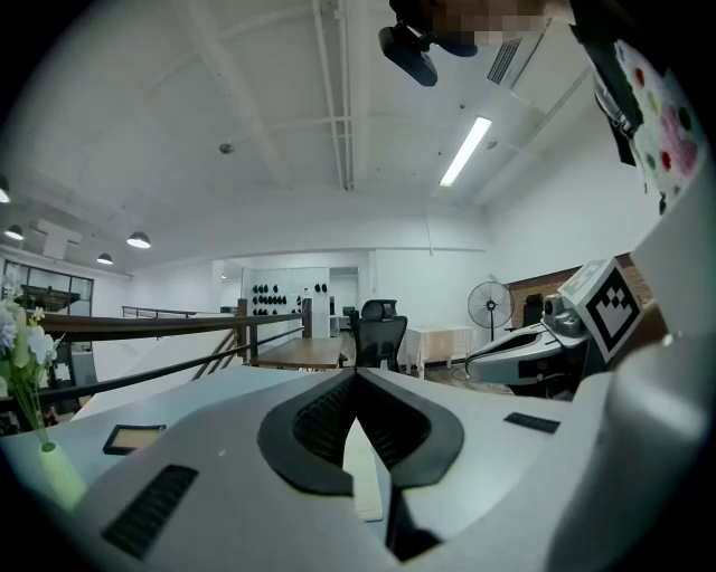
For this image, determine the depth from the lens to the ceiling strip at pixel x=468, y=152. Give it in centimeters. roughly 149.5 centimeters
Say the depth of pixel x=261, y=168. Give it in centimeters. roughly 238.3 centimeters
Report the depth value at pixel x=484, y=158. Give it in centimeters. roughly 186.9 centimeters
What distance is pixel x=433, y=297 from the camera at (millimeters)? roughly 2780 millimeters
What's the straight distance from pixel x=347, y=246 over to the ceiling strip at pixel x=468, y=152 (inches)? roughly 87.6 inches
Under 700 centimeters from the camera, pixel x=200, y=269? yes
